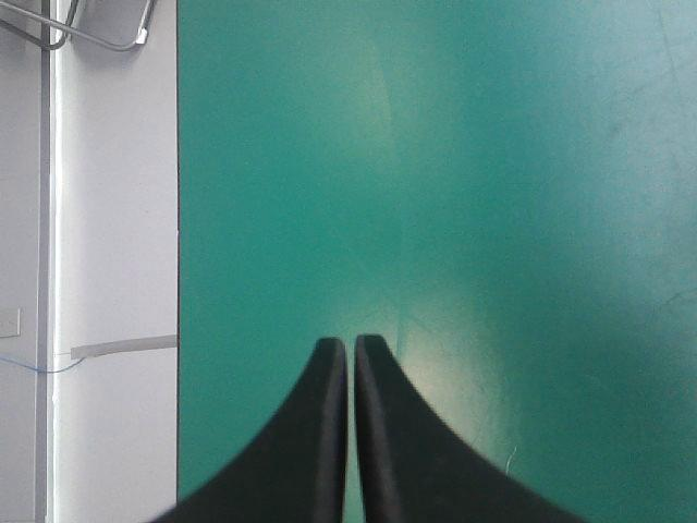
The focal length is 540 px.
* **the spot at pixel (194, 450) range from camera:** 15.6 in
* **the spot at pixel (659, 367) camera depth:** 10.4 in
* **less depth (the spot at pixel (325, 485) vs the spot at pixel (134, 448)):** The spot at pixel (325, 485)
